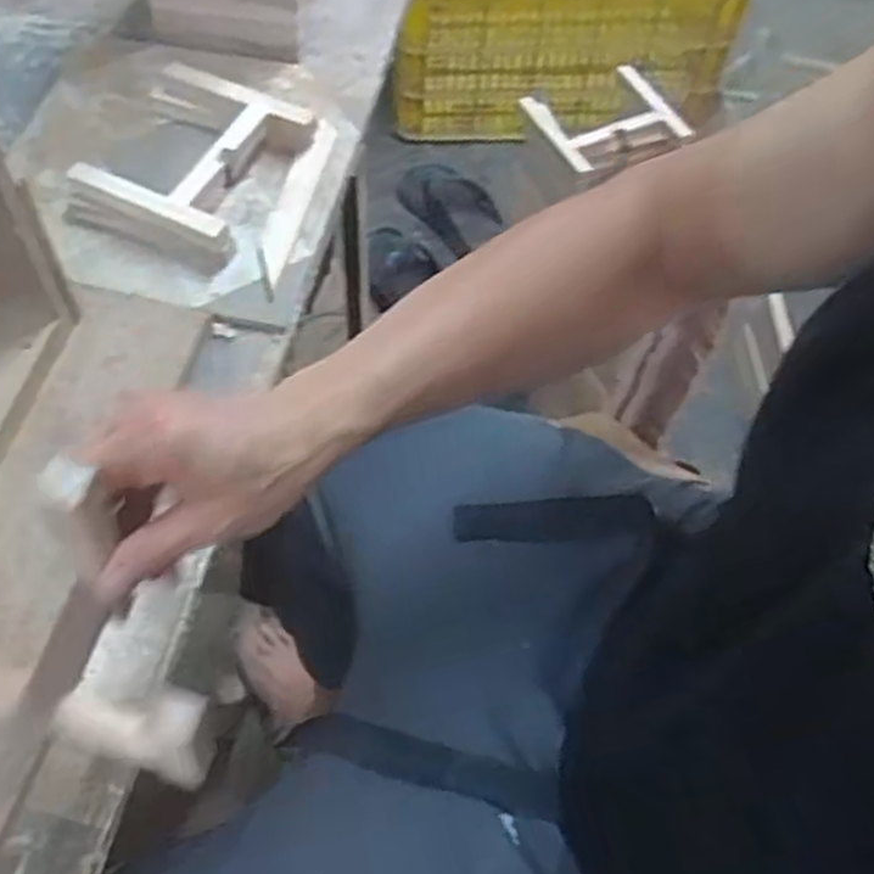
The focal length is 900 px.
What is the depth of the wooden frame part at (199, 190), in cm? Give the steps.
Opposite edges: (67, 171), (292, 255)
True size ≈ 20.8 cm
Size in the image = √((292 − 67)² + (255 − 171)²) = 240 px
Distance = focal length × true size / size in the image = 900 × 20.8 / 240 = 78.0 cm
